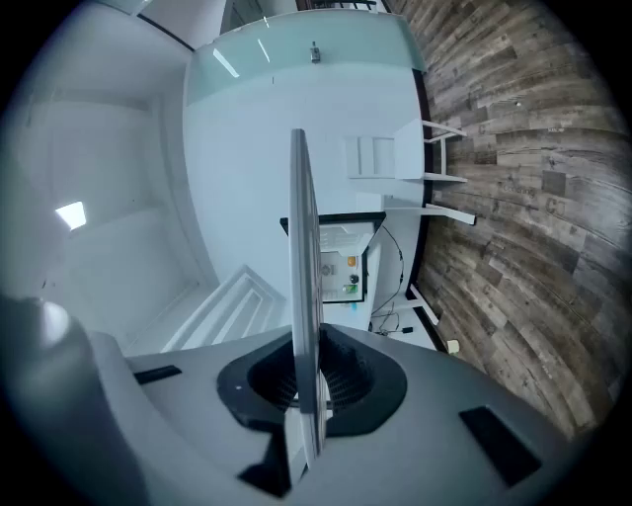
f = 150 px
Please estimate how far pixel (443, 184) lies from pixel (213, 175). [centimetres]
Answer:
Approx. 256.8cm
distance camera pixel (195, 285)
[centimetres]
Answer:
Approx. 213.7cm
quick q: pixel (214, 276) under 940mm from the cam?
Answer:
No
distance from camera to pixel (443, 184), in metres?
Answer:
Approx. 1.120m
